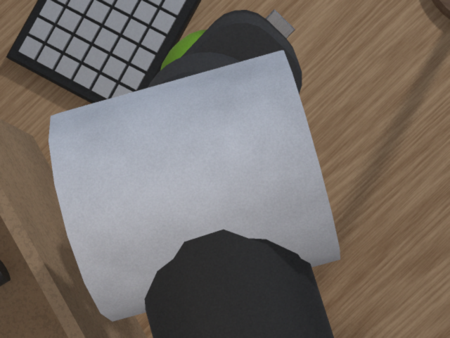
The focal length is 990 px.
From the look of it, the surface at (x=351, y=284) is 85.7 cm from the camera.
From the look of it, the surface at (x=211, y=258) is 37.3 cm from the camera.
From the look of it, the surface at (x=172, y=25) is 87.8 cm from the camera.
